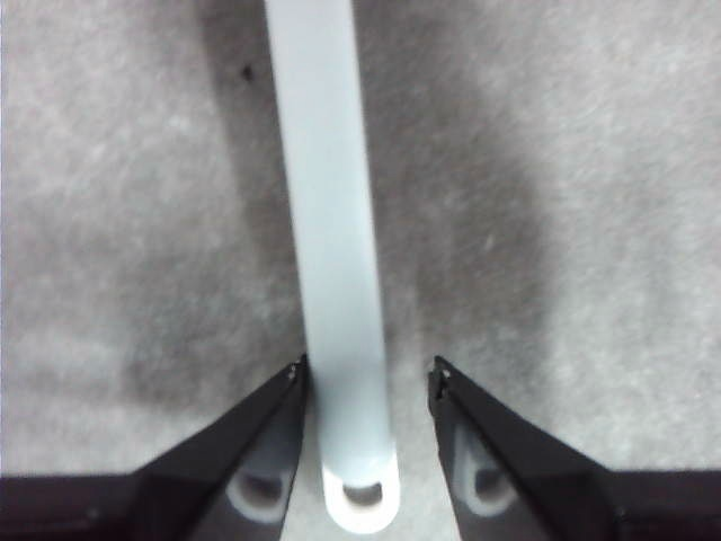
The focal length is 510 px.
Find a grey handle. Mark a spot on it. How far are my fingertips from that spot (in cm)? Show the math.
Where the fingertips would meet: at (368, 374), depth ≈ 13.3 cm
Grey handle: at (332, 225), depth ≈ 11.6 cm
Forward = object depth - fingertip depth = 11.6 - 13.3 = -1.7 cm
Right of the fingertips ≈ -0.8 cm
Down from the fingertips ≈ -3.7 cm
Distance = sqrt(forward^2 + right^2 + down^2) = sqrt((-1.7)^2 + (-0.8)^2 + (-3.7)^2) = 4.1 cm
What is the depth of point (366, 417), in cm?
12.3
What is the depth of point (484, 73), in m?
0.14
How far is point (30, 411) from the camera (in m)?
0.13
